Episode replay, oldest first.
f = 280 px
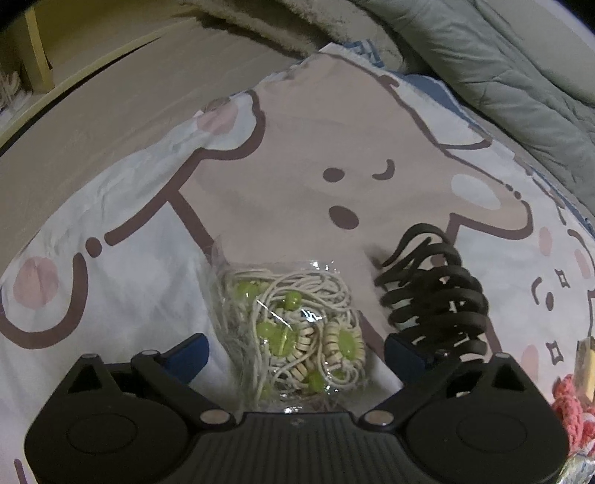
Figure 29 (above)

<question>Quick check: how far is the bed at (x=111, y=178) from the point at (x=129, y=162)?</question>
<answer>0.021 m</answer>
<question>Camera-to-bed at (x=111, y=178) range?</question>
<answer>I'd estimate 0.171 m.</answer>
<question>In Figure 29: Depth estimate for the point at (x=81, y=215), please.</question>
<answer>Maybe 0.153 m.</answer>
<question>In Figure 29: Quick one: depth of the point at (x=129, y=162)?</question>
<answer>0.181 m from the camera.</answer>
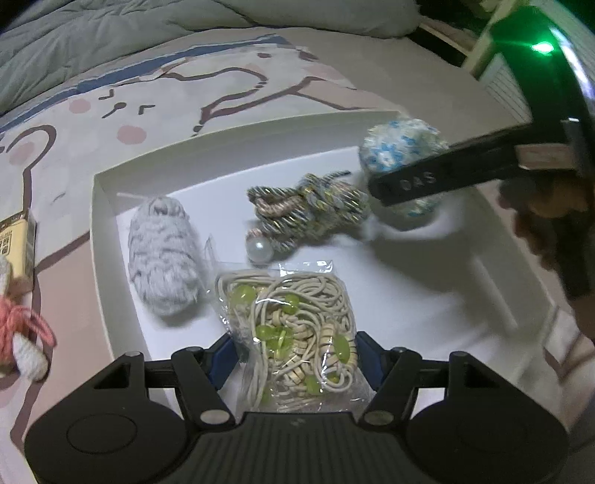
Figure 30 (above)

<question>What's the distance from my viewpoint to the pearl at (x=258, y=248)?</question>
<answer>Approximately 0.185 m.</answer>
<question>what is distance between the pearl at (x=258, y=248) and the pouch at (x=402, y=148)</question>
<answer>Just about 0.133 m.</answer>
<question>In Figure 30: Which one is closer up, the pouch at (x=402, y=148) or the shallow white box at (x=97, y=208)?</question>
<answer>The shallow white box, it seems.</answer>
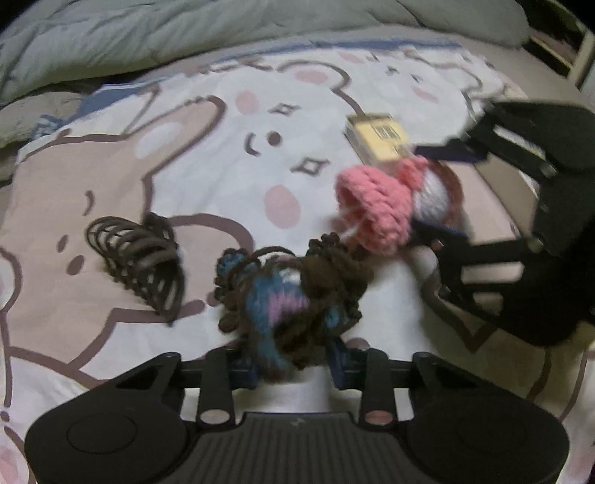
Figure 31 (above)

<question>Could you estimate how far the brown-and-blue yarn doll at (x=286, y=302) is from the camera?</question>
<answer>0.125 m.</answer>
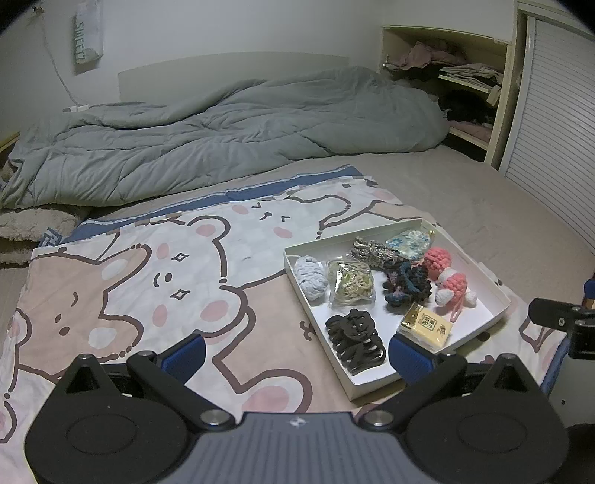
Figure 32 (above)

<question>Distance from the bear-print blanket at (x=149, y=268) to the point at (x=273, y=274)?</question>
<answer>I get 0.248 m.</answer>
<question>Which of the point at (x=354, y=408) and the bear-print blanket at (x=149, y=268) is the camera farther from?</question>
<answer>My answer is the bear-print blanket at (x=149, y=268).</answer>
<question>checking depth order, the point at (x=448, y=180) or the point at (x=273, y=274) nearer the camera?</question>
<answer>Pretty sure it's the point at (x=273, y=274).</answer>
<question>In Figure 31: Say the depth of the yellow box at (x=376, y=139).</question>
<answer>Around 0.228 m.</answer>
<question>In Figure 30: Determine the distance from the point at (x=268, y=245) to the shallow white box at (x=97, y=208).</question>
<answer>Straight line: 0.125 m.</answer>
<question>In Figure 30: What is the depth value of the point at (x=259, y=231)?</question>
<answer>0.187 m or so.</answer>
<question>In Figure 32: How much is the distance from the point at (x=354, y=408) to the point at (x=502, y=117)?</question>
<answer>~1.212 m</answer>
